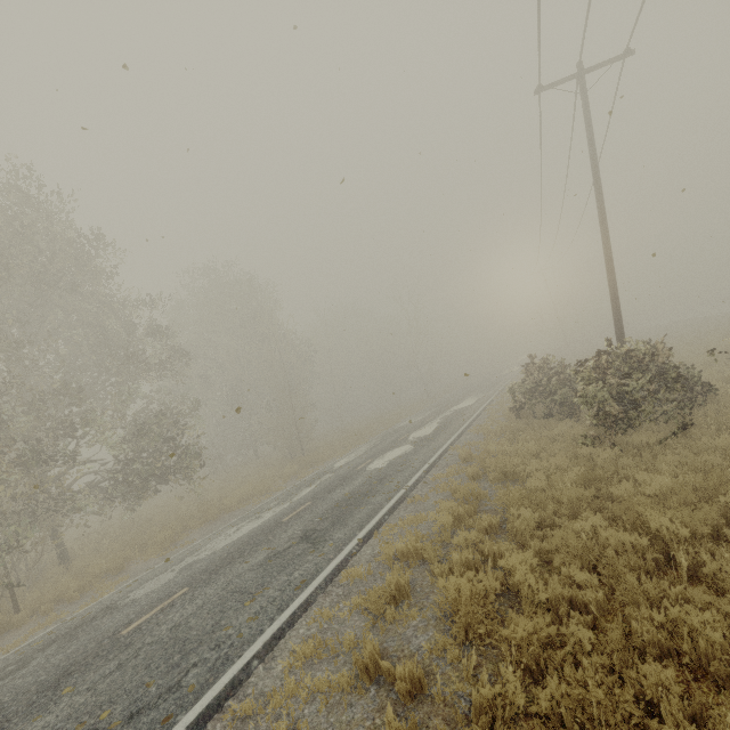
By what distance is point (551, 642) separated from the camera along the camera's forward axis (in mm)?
4629

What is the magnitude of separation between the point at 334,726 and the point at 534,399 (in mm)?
13772

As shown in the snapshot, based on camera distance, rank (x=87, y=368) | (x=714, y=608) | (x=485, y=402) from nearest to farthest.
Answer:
(x=714, y=608) < (x=87, y=368) < (x=485, y=402)

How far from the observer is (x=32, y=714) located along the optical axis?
5.62 metres

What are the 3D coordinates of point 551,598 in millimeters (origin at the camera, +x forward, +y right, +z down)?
(5000, 2555, 3195)

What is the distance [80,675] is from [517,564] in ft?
25.0

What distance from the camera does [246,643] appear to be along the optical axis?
19.5 ft

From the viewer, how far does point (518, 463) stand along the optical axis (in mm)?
10414

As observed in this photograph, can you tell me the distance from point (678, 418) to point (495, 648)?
960cm

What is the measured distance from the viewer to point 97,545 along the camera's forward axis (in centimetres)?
1670

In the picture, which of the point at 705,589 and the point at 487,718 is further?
the point at 705,589

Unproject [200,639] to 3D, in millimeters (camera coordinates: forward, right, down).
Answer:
(6395, -2888, 4806)

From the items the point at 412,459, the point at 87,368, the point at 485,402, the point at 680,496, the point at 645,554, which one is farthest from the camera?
the point at 485,402

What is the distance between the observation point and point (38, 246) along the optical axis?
13.4m

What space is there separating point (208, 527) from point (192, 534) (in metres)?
0.62

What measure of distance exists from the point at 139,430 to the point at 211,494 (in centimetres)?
786

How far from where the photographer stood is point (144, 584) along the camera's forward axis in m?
10.0

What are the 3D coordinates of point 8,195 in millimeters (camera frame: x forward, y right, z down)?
(13734, -13412, -6374)

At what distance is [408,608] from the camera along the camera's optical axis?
5.88 meters

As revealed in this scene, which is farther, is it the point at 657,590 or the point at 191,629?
the point at 191,629

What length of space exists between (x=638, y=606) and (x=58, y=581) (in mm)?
17341

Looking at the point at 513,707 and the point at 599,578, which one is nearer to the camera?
the point at 513,707
